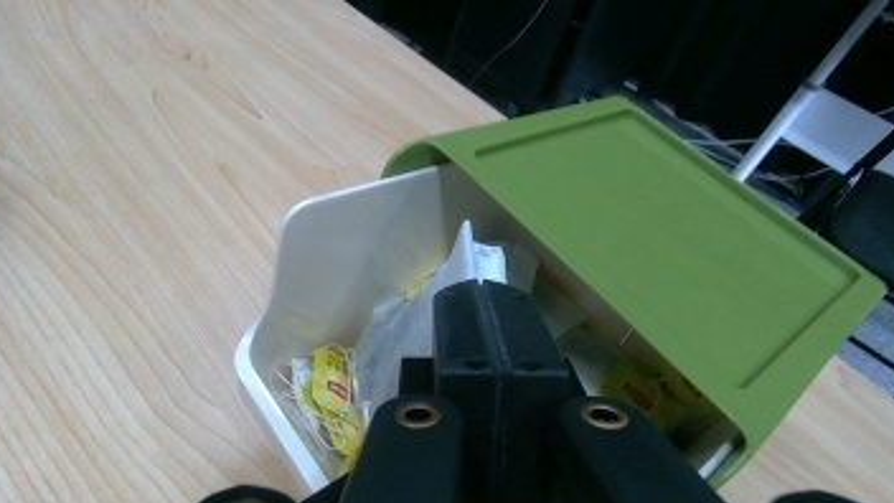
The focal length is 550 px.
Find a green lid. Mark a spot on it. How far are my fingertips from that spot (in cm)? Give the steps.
Where the fingertips would meet: at (466, 346), depth ≈ 11.2 cm
Green lid: at (735, 290), depth ≈ 18.7 cm
Forward = object depth − fingertip depth = 18.7 − 11.2 = 7.5 cm
Right of the fingertips ≈ 9.8 cm
Down from the fingertips ≈ -1.3 cm
Total distance = √(forward² + right² + down²) = √(7.5² + 9.8² + (-1.3)²) = 12.4 cm
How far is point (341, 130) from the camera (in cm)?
41.6
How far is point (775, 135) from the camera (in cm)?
149.0
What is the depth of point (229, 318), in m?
0.281
